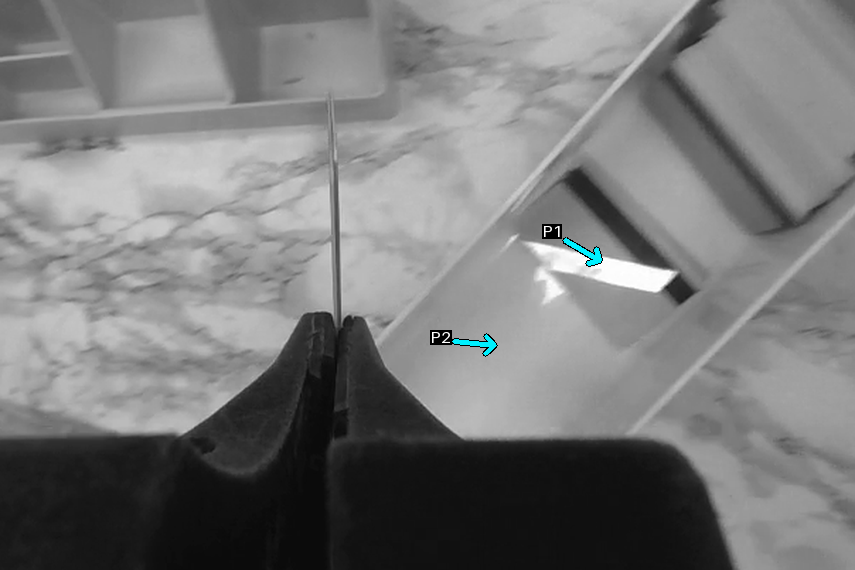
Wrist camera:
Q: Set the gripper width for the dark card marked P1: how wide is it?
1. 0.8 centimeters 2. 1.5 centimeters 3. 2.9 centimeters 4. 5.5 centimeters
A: 4
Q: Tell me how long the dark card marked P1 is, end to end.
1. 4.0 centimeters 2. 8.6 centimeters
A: 2
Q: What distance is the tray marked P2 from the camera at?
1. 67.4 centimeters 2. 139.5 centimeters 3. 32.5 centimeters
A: 3
